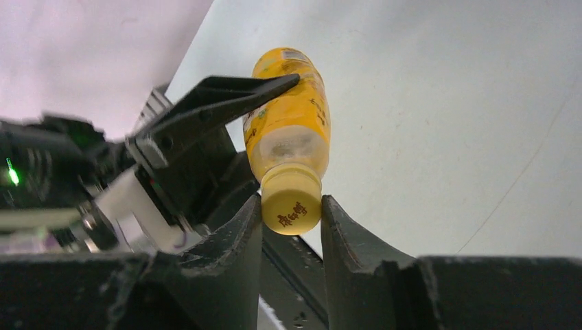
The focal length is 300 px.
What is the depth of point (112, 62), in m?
0.637
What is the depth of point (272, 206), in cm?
13.1
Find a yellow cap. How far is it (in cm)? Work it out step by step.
Pixel: (292, 182)
Opposite edges: (291, 163), (291, 234)
Apparent size = 234 - 163 = 71 px
Real size: about 3.3 cm
Distance from the camera = focal length * real size / apparent size = 300 * 3.3 / 71 = 13.9 cm
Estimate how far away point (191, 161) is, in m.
0.214
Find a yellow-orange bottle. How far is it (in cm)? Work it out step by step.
Pixel: (287, 126)
Opposite edges: (245, 141), (329, 141)
Apparent size = 329 - 245 = 84 px
Real size: about 5.3 cm
Distance from the camera = focal length * real size / apparent size = 300 * 5.3 / 84 = 18.9 cm
